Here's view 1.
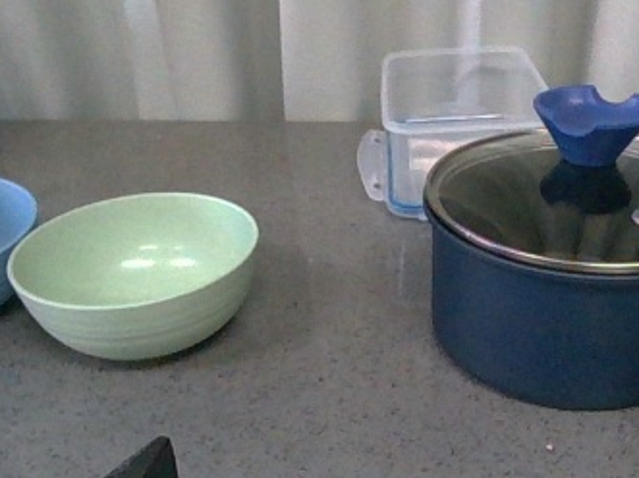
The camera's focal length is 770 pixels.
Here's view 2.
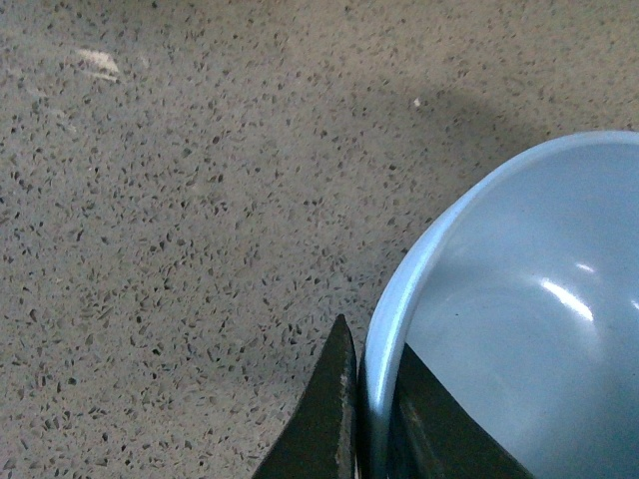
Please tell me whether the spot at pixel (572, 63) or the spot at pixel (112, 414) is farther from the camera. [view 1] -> spot at pixel (572, 63)
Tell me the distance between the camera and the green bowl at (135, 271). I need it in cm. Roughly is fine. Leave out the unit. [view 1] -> 51
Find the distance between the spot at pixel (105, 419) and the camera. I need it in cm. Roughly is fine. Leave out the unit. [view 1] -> 40
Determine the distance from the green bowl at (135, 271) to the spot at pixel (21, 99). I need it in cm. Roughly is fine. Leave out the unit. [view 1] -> 40
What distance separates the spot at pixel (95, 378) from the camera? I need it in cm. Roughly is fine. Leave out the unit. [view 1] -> 43
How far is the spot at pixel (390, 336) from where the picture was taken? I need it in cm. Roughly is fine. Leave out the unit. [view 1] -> 45
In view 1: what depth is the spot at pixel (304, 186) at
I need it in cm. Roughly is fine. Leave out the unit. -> 65
